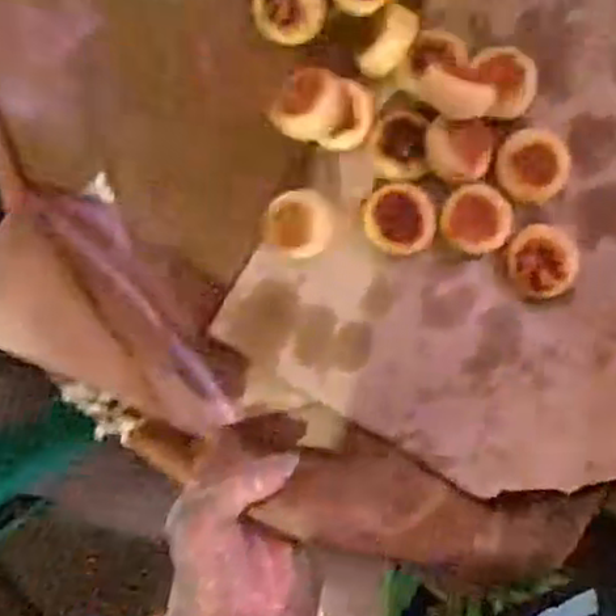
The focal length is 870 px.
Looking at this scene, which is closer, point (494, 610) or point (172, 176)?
point (494, 610)

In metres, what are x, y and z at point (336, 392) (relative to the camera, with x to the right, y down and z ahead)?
(0.017, 0.049, 0.514)

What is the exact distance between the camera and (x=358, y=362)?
0.51 meters

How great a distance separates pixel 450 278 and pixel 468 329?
32 mm

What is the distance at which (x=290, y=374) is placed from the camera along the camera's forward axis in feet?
1.69

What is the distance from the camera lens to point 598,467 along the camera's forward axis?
49.4 centimetres

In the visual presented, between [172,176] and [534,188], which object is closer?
[534,188]

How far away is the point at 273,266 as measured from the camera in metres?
0.52

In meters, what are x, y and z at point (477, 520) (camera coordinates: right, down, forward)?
(0.095, 0.119, 0.486)

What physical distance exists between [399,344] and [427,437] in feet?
0.19

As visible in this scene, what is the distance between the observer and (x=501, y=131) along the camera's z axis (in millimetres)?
481

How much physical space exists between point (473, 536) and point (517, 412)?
0.248 ft

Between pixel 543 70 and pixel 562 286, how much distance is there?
0.406ft

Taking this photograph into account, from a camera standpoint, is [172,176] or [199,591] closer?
[199,591]

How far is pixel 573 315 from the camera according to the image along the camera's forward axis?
50.0cm

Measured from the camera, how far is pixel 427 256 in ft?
1.65

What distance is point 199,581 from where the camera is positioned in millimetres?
495

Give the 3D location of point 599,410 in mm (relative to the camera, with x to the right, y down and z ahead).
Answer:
(170, 60, 496)

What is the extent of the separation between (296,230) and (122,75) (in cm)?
13.9

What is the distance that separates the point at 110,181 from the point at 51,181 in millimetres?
34

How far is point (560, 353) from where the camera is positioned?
50.2 cm
